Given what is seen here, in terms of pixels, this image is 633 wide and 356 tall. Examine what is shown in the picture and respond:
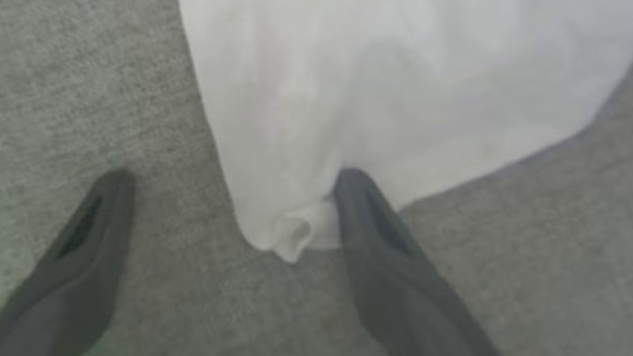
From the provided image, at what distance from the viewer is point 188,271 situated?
0.093 m

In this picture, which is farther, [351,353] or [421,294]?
[351,353]

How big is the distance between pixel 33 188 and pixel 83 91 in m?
0.020

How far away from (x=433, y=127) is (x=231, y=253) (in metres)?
0.045

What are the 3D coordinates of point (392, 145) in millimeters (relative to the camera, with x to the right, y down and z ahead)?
(14, -6, 99)

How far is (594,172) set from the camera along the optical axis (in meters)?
0.109

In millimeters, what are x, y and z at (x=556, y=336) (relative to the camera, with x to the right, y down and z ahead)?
(47, 31, 108)

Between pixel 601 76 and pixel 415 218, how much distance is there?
0.047 m

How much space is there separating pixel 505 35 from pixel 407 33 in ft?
0.064

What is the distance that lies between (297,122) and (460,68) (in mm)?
33

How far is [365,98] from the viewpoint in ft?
0.315

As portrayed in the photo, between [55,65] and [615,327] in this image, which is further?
[615,327]

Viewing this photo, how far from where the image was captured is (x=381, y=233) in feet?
0.302

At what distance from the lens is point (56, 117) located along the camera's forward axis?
88mm

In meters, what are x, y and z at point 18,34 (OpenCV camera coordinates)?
(-0.055, -0.026, 0.087)

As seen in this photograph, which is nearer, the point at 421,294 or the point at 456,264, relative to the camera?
the point at 421,294

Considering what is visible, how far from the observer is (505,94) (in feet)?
0.337

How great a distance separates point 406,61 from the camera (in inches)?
3.83

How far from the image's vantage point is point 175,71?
0.092m

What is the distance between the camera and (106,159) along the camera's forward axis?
0.090m
